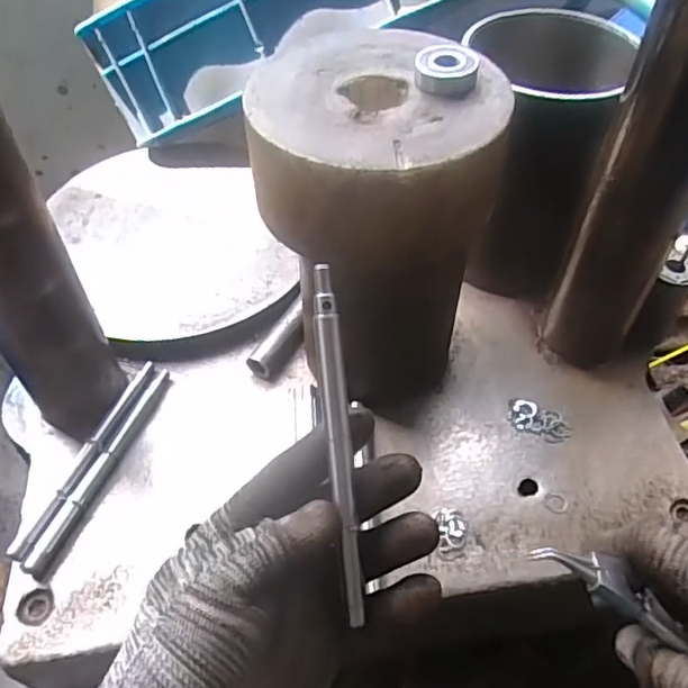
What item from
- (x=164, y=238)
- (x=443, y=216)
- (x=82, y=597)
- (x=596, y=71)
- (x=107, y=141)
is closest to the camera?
(x=443, y=216)

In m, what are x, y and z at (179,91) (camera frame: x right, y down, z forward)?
(-0.156, -0.239, 0.604)

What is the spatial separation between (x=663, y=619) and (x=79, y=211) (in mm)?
551

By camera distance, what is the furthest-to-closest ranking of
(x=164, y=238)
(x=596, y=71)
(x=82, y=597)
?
1. (x=164, y=238)
2. (x=596, y=71)
3. (x=82, y=597)

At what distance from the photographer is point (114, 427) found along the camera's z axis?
458 millimetres

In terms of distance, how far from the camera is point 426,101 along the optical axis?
0.346 m

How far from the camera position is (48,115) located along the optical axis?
90.5cm

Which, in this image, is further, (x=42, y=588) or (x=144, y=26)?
(x=144, y=26)

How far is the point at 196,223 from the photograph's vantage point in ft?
1.884

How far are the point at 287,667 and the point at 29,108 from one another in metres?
0.884

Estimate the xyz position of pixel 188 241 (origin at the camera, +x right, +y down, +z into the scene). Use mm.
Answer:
(-137, -91, 562)

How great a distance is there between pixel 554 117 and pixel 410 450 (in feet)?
0.851

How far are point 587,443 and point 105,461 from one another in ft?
1.116

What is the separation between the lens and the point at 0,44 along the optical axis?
830mm

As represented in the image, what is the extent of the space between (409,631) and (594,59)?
613 mm

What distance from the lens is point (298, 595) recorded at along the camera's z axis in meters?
0.278

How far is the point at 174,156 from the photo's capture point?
652mm

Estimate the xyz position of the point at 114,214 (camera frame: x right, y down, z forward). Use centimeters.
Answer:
(-21.3, -12.0, 59.0)

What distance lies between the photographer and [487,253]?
1.795 ft

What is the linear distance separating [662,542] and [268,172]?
0.904 ft

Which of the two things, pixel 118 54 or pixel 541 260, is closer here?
pixel 541 260

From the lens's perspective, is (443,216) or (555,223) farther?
(555,223)

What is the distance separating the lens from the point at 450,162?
312 millimetres
